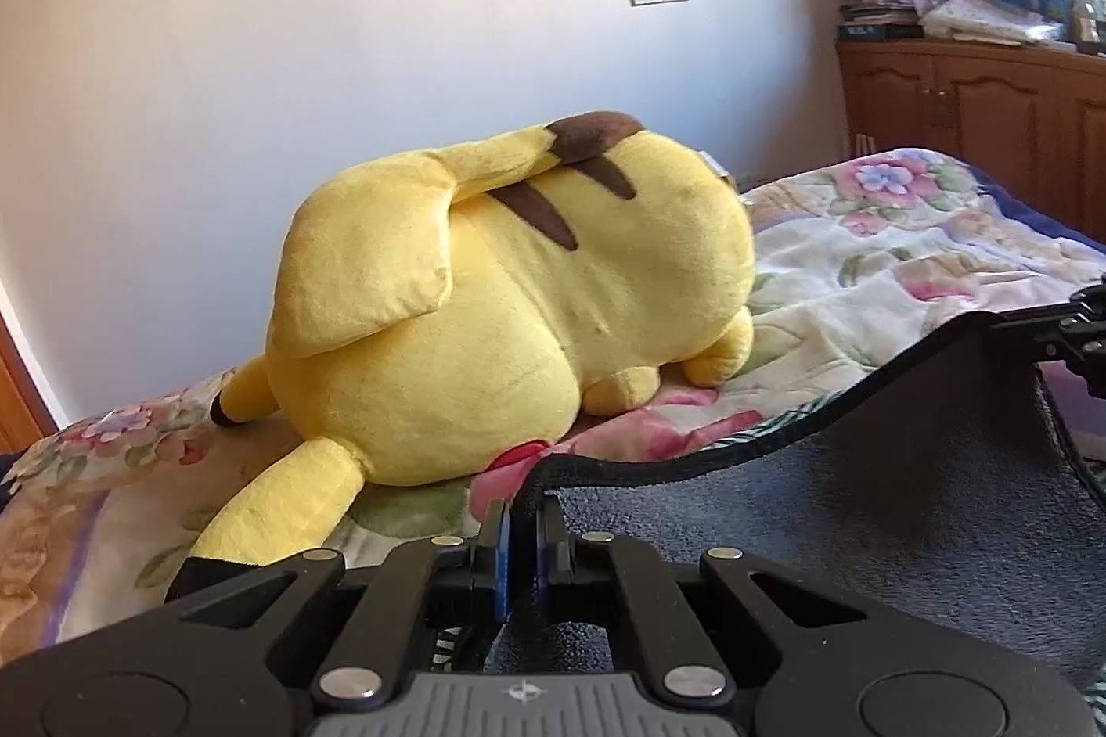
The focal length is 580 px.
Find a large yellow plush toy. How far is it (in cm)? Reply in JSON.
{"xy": [506, 313], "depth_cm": 38.2}
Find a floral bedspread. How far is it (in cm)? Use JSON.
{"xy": [874, 242], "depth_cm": 58.8}
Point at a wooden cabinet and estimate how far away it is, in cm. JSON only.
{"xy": [992, 125], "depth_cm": 96.4}
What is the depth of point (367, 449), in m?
0.360
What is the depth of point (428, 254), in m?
0.350
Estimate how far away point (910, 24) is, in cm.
108.9
